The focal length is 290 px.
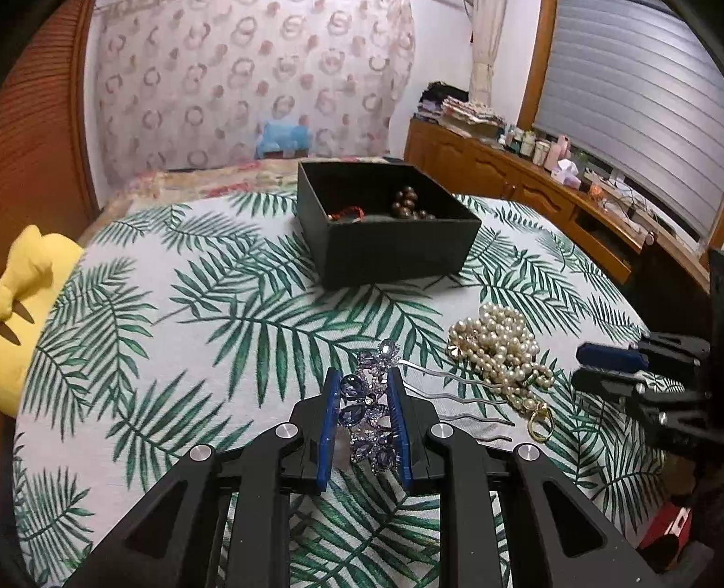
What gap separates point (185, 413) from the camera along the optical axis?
124 mm

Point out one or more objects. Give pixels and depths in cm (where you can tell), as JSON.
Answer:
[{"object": "black box", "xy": [388, 241], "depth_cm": 19.4}, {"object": "jewelled hair comb", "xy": [370, 419], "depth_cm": 11.6}, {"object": "pearl necklace", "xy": [499, 352]}]

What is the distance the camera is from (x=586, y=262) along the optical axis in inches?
13.00

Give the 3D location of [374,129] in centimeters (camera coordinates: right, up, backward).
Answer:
(9.4, 125.2, -191.0)

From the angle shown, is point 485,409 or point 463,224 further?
point 463,224

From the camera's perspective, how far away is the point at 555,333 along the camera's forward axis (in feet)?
0.694

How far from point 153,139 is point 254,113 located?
743 millimetres

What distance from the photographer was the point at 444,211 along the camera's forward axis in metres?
0.253

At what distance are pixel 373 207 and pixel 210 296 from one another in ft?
0.640

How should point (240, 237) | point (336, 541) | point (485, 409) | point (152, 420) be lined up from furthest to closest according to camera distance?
point (240, 237)
point (485, 409)
point (152, 420)
point (336, 541)

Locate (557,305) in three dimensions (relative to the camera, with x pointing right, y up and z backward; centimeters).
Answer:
(20.0, -0.9, -24.2)

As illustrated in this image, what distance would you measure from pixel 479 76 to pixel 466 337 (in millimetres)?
2245

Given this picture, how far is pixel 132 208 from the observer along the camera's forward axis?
2.574ft

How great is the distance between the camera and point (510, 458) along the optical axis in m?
0.065

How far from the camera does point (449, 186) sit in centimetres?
174.3

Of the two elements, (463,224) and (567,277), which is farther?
(567,277)

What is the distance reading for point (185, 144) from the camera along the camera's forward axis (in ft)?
4.909

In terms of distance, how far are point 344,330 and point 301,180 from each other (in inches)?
5.71
